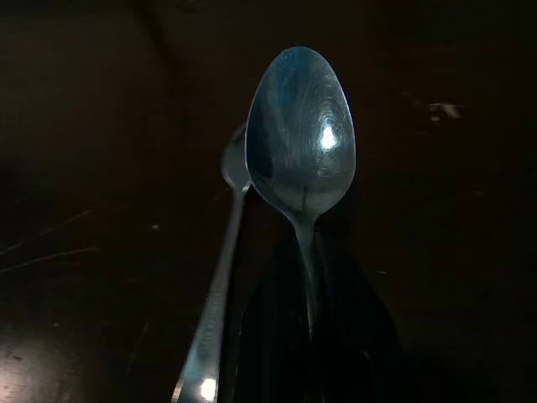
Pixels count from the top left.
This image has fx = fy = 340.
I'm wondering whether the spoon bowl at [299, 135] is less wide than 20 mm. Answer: No.
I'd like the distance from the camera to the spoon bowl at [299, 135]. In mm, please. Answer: 119 mm.
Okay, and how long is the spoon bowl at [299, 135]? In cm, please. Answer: 6.3 cm.
